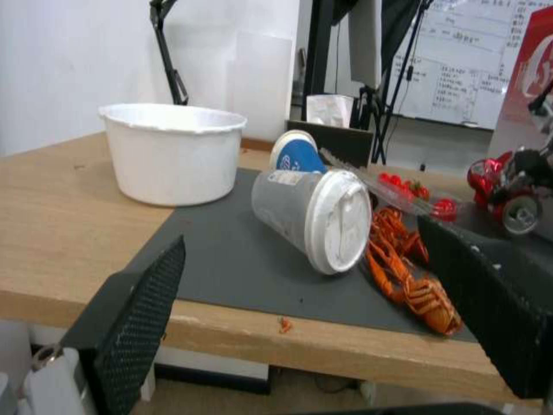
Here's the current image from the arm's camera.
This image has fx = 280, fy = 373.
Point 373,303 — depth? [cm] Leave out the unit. 27.9
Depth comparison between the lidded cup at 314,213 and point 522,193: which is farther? point 522,193
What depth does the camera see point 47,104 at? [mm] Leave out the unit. 864
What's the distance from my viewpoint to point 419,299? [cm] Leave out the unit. 25.2
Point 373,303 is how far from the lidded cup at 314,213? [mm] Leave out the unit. 91
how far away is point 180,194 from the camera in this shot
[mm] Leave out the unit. 408
